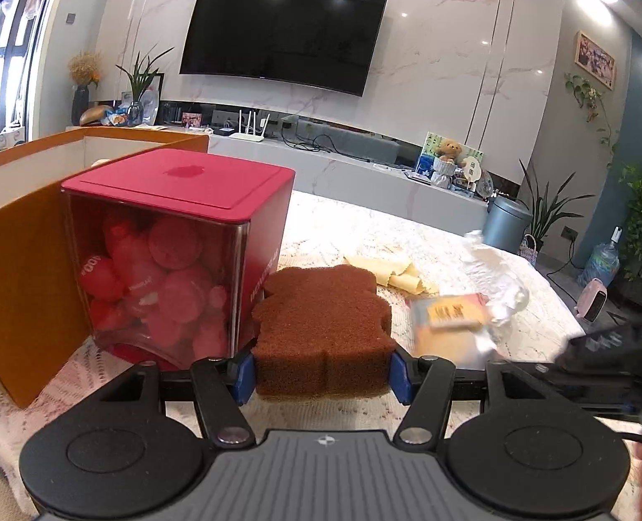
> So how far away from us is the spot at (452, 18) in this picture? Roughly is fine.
1.3 m
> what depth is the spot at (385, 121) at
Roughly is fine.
1.7 m
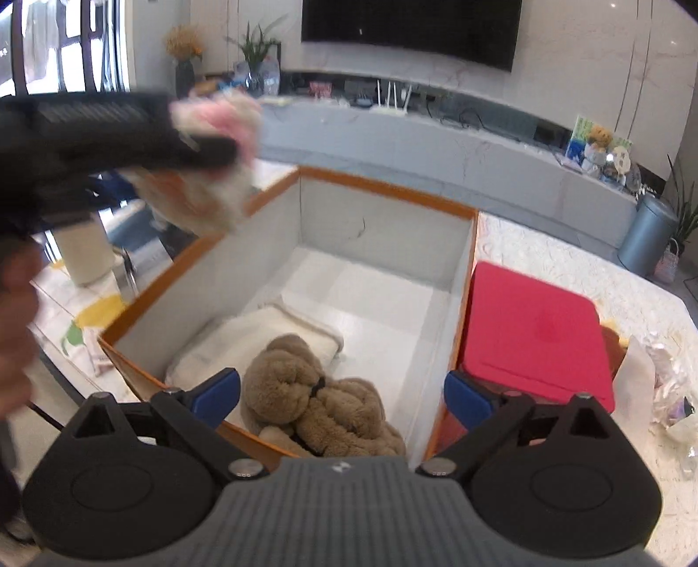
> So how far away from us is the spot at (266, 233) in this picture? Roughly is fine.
0.3 m
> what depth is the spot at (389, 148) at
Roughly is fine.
1.6 m
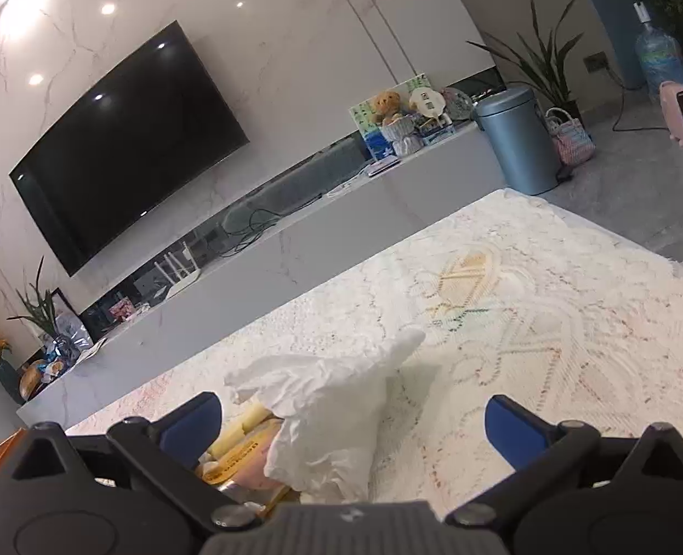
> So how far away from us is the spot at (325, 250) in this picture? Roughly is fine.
1.6 m
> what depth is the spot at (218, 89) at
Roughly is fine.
1.5 m
